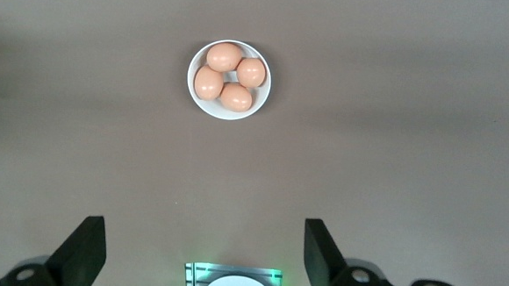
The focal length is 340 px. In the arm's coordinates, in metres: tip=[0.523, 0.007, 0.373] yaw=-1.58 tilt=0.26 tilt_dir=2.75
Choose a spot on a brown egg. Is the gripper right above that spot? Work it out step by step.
Brown egg: at (223, 56)
Where the gripper would land: (243, 59)
Error right in the picture ≈ -0.028 m
Error up in the picture ≈ 0.008 m
Picture right, in the arm's axes = (cos(yaw), sin(yaw)) = (cos(-1.58), sin(-1.58)) = (-0.009, -1.000)
Picture up, in the arm's axes = (-sin(yaw), cos(yaw)) = (1.000, -0.009)
Move = error right · picture right + error up · picture up = -0.028 · (-0.009, -1.000) + 0.008 · (1.000, -0.009) = (0.008, 0.028) m
Target = tip + move = (0.523, 0.007) + (0.008, 0.028) = (0.531, 0.035) m
Length of the move = √(0.008² + 0.028²) = 0.029 m
Lined up (within 0.02 m)? 0.029 ≥ 0.02, so no
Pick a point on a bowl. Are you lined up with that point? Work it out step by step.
Bowl: at (213, 107)
Where the gripper would land: (243, 59)
Error right in the picture ≈ -0.045 m
Error up in the picture ≈ -0.072 m
Picture right, in the arm's axes = (cos(yaw), sin(yaw)) = (cos(-1.58), sin(-1.58)) = (-0.009, -1.000)
Picture up, in the arm's axes = (-sin(yaw), cos(yaw)) = (1.000, -0.009)
Move = error right · picture right + error up · picture up = -0.045 · (-0.009, -1.000) + (-0.072) · (1.000, -0.009) = (-0.072, 0.046) m
Target = tip + move = (0.523, 0.007) + (-0.072, 0.046) = (0.451, 0.053) m
Length of the move = √((-0.072)² + 0.046²) = 0.085 m
Lined up (within 0.02 m)? 0.085 ≥ 0.02, so no
